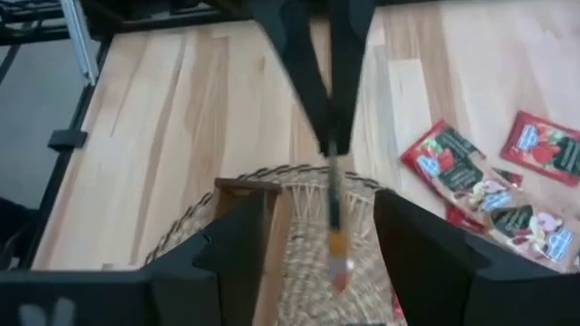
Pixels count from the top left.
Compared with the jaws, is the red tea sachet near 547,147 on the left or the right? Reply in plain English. The red tea sachet near 547,147 lies to the gripper's right.
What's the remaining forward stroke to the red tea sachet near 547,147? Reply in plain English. Looking down the gripper's axis, the fingertips are behind the red tea sachet near 547,147 by 248 mm.
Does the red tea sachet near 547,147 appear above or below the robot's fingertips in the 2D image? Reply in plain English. In the 2D image, the red tea sachet near 547,147 is above the robot's fingertips.
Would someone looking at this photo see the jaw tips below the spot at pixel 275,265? No.
